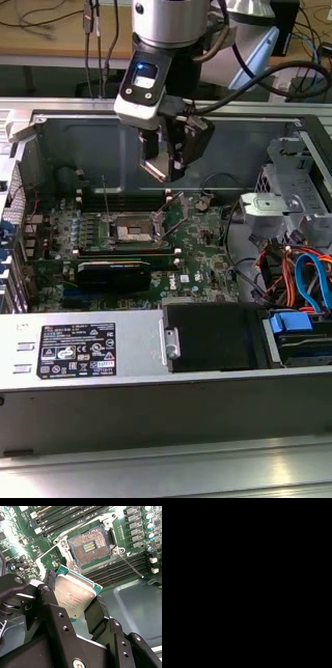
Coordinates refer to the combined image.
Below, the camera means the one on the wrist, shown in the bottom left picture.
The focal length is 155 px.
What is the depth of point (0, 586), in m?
0.095
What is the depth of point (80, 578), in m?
0.142
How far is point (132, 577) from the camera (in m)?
0.279
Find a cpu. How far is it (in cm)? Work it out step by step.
Position in the image: (73, 595)
Opposite edges: (53, 576), (88, 605)
Apparent size = sqrt((88 - 53)**2 + (605 - 576)**2) = 45 px
True size ~ 4.3 cm
Distance = focal length * true size / apparent size = 155 * 4.3 / 45 = 14.8 cm
